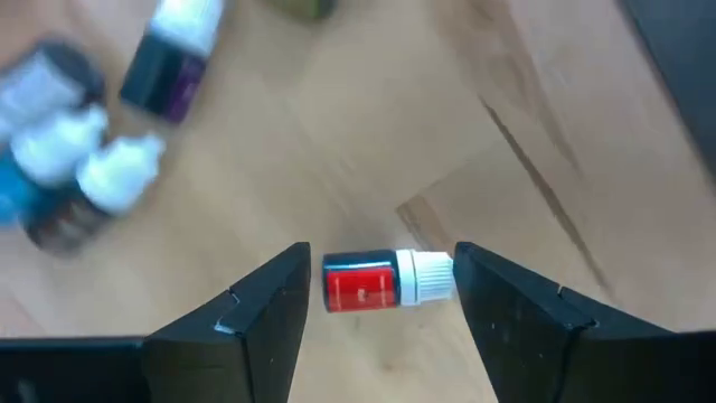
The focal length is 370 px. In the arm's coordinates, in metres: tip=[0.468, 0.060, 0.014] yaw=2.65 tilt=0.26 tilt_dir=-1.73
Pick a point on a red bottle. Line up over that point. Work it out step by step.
Red bottle: pixel (386, 278)
Where the gripper would land: (392, 256)
Error right in the picture ≈ -0.001 m
Error up in the picture ≈ -0.006 m
Picture right, in the arm's axes = (cos(yaw), sin(yaw)) = (cos(2.65), sin(2.65)) = (-0.882, 0.472)
Picture up, in the arm's axes = (-sin(yaw), cos(yaw)) = (-0.472, -0.882)
Move = error right × picture right + error up × picture up = -0.001 × (-0.882, 0.472) + (-0.006) × (-0.472, -0.882) = (0.004, 0.005) m
Target = tip + move = (0.468, 0.060) + (0.004, 0.005) = (0.472, 0.065) m
Distance to move = √(0.004² + 0.005²) = 0.006 m
Already lined up (within 0.02 m)? 0.006 < 0.02, so yes
